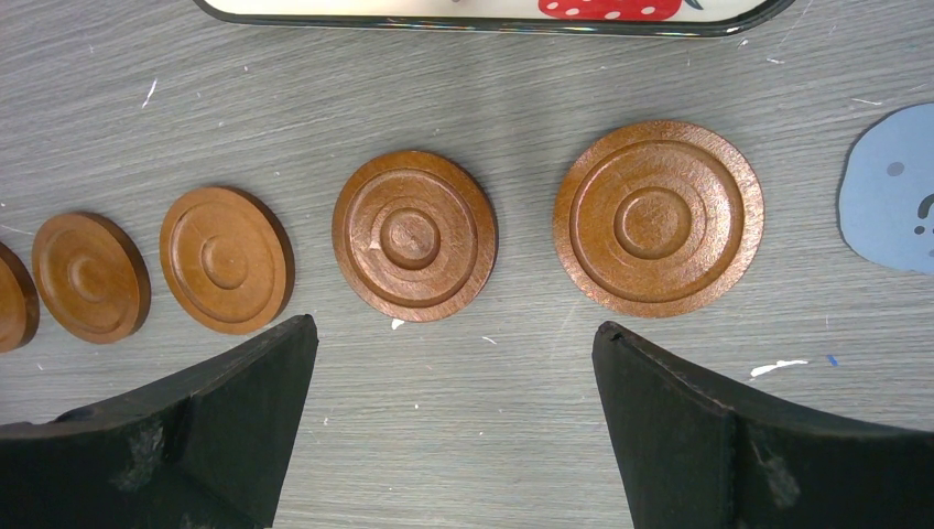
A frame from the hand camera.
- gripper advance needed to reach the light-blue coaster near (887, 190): 0.101 metres
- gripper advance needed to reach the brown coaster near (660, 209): 0.113 metres
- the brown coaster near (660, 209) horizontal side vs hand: Right
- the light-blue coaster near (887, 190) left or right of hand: Right
